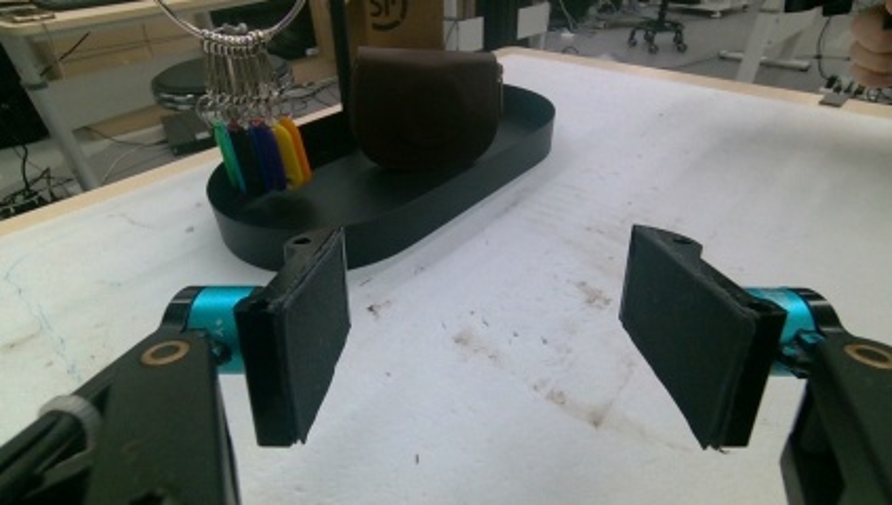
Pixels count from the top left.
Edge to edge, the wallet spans 107 millimetres.
